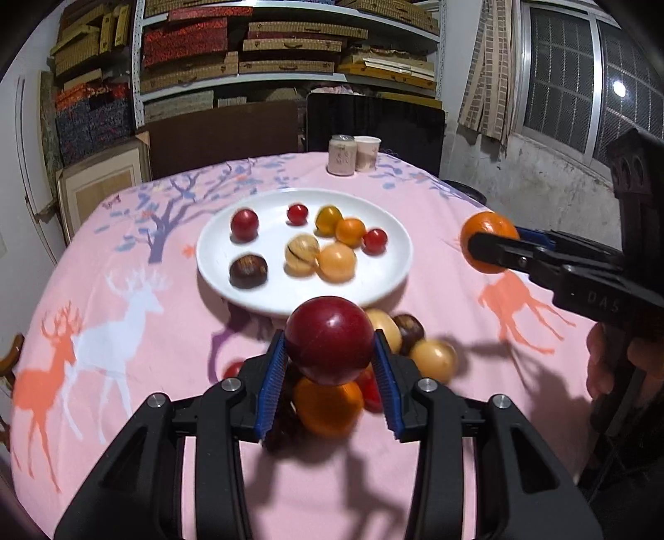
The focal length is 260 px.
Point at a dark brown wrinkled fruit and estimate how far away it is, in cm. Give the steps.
Location: (247, 272)
Endpoints: (248, 254), (248, 288)
Span in pixels = 288 - 254 = 34 px
Physical span: about 3.5 cm
Distance from the camera = focal length * physical span / span in pixels = 260 * 3.5 / 34 = 26.8 cm
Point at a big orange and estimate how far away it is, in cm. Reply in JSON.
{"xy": [328, 411], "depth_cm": 14.0}
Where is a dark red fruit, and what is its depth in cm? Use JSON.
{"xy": [245, 220], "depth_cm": 30.3}
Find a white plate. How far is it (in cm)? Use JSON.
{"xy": [379, 274], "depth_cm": 28.4}
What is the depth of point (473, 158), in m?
1.409
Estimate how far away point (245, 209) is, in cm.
30.9
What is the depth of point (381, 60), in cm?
110.9
